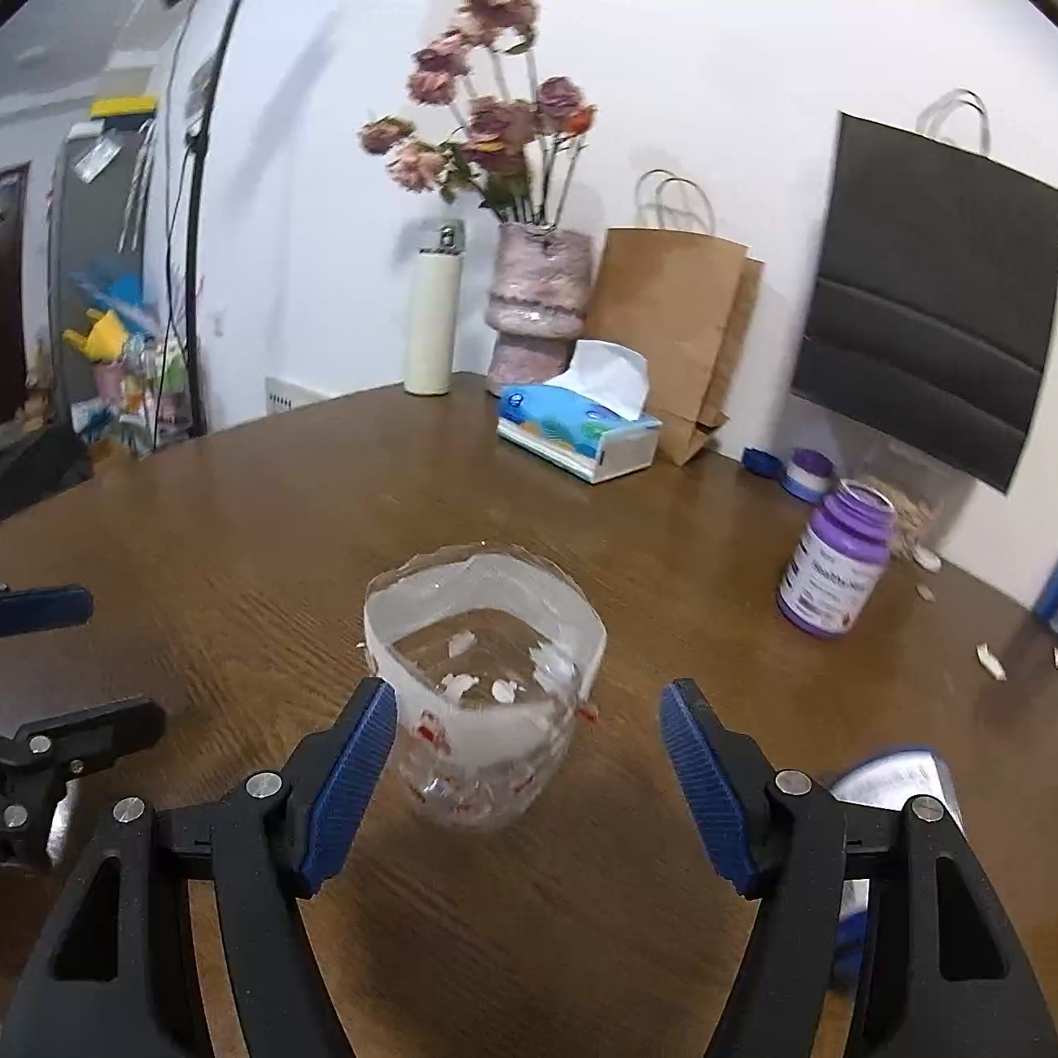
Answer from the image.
Q1. Compute the real length of the tissue box located at (557, 424). (Unit: cm)
A1. about 16.2 cm

